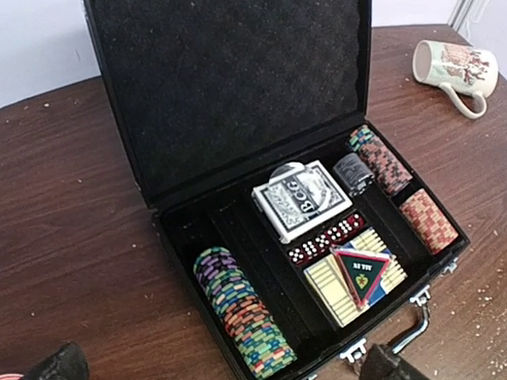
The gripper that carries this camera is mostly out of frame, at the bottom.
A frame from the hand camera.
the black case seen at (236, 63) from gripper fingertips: 27 cm
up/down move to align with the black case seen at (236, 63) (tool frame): up 7 cm
